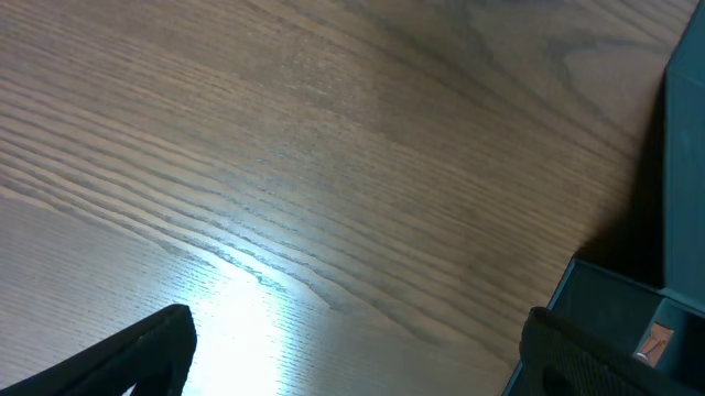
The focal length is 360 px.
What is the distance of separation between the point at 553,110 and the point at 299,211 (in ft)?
0.703

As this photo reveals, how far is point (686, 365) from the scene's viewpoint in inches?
12.16

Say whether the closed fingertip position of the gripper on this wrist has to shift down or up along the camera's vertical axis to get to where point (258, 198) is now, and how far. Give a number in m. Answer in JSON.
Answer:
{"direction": "up", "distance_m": 0.034}

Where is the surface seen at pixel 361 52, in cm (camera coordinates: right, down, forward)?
(0.5, -10.9, 26.6)

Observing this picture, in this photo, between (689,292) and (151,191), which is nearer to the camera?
(689,292)

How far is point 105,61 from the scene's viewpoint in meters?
0.257

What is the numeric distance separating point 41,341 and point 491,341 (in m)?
0.359

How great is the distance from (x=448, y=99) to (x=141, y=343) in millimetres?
254

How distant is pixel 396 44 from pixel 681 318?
33.3 centimetres

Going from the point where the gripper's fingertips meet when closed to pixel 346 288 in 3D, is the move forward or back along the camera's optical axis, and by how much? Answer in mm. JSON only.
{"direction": "forward", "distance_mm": 190}

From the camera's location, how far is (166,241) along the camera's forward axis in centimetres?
27.3

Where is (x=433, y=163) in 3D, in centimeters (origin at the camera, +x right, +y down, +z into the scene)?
(6.1, -2.7, 27.8)

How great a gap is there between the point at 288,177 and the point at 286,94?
0.062 meters

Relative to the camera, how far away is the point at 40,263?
270 mm

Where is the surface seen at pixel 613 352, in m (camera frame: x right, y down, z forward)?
(0.049, 0.029, 0.067)

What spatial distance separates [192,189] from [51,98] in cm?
11.9

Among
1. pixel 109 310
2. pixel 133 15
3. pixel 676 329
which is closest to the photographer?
pixel 133 15

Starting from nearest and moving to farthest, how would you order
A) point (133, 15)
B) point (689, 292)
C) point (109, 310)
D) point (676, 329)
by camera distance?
point (689, 292) < point (133, 15) < point (109, 310) < point (676, 329)

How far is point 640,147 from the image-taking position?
0.286m

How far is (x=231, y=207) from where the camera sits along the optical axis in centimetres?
27.3

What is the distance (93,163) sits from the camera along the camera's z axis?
0.264m

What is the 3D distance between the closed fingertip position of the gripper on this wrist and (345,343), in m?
0.212

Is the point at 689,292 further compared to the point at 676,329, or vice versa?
the point at 676,329

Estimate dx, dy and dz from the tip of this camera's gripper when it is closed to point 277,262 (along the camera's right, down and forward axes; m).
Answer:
(-0.060, 0.016, 0.184)

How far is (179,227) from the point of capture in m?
0.272

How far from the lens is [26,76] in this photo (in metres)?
0.255

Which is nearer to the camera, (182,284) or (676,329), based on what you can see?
(182,284)
